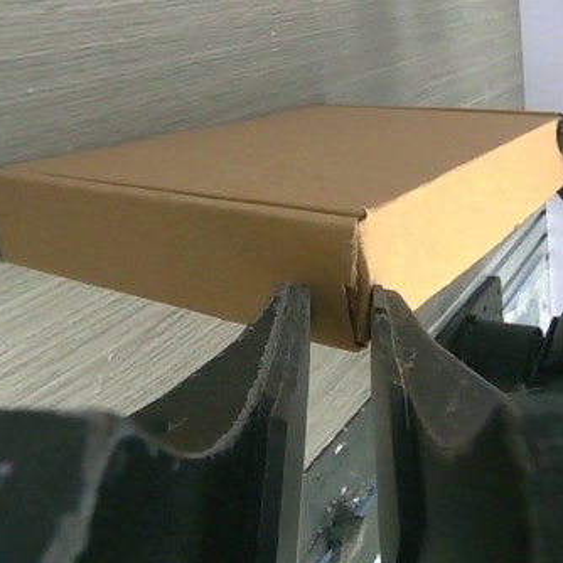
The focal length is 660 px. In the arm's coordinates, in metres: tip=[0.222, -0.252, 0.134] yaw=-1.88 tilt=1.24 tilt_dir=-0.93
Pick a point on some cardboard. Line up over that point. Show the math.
Cardboard: pixel (341, 201)
Where the gripper would land: (209, 289)
Offset right in the image ~ 0.003 m
Offset up in the image ~ 0.022 m
Image right, in the arm's axes = (cos(yaw), sin(yaw)) = (cos(-1.88), sin(-1.88)) = (-0.304, -0.953)
Image up, in the arm's axes = (-sin(yaw), cos(yaw)) = (0.953, -0.304)
Move = offset right * image right + offset up * image up = 0.003 * (-0.304, -0.953) + 0.022 * (0.953, -0.304) = (0.020, -0.010) m
Goal = tip + move = (0.222, -0.252) + (0.020, -0.010) = (0.242, -0.262) m
Length of the move = sqrt(0.020**2 + (-0.010)**2) = 0.022 m
Lined up before the move (within 0.02 m)? 0.022 >= 0.02, so no
